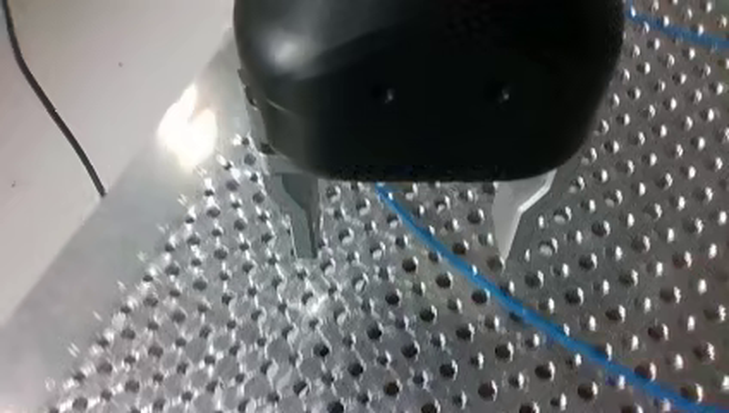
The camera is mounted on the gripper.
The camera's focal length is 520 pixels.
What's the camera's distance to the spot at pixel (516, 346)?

25.5 cm

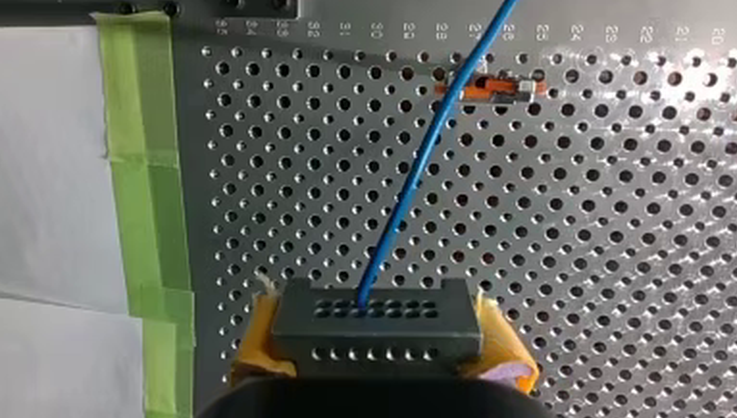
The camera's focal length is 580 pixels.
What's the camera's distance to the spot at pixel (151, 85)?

39.3 cm

